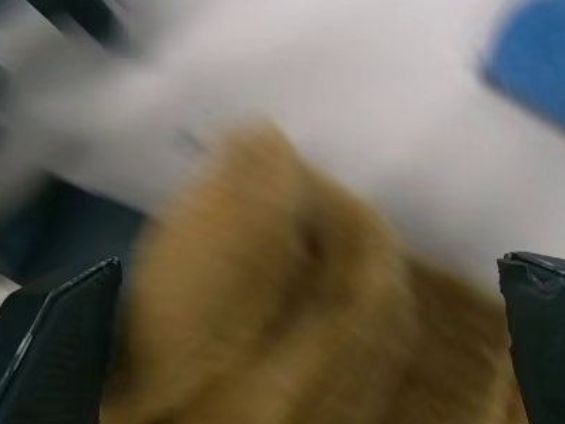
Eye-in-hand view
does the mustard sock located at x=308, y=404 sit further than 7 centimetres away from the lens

yes

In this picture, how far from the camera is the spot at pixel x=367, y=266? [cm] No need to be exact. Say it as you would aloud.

ten centimetres

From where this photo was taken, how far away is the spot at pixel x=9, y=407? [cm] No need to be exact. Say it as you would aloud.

six centimetres

